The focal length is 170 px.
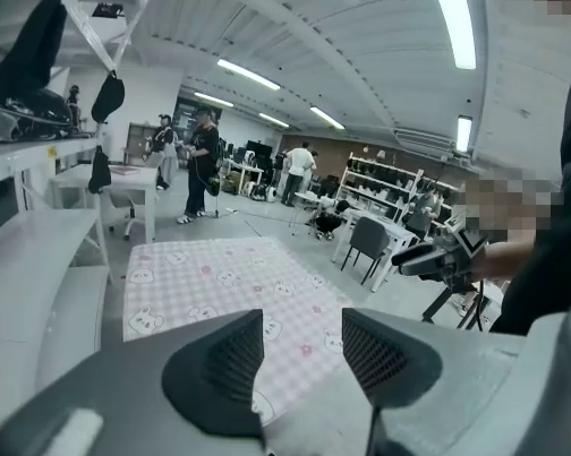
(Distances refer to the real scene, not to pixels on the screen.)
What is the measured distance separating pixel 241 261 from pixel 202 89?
531.2cm

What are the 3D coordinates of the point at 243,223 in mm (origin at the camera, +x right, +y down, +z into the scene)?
(-679, -71, 2706)

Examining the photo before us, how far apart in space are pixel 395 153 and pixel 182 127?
19.447 ft

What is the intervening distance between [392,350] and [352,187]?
4.702 meters

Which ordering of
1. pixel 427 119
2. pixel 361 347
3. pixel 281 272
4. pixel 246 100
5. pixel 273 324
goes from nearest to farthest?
pixel 361 347 < pixel 273 324 < pixel 281 272 < pixel 427 119 < pixel 246 100

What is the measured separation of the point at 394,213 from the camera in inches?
135.37

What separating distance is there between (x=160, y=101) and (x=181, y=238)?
3.590 metres

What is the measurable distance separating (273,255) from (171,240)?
153.8cm

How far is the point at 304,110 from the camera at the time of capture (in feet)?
13.673

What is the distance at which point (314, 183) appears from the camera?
439.6 cm

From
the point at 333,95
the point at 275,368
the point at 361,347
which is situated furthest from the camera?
the point at 333,95

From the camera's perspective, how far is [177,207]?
255.2 cm

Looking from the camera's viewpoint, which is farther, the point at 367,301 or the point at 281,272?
the point at 367,301

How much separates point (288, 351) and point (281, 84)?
439.6cm

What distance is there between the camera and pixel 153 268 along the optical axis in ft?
1.696

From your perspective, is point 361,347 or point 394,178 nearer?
point 361,347

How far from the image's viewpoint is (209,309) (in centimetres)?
45.6

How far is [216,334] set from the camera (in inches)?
3.06

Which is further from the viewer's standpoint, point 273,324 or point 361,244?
point 361,244

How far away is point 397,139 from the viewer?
3196 mm

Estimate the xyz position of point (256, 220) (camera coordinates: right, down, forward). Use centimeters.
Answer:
(-50.8, -13.8, 299.2)

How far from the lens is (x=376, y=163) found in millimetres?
3719

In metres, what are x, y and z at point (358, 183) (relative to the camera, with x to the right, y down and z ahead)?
(1.912, -1.171, 4.171)
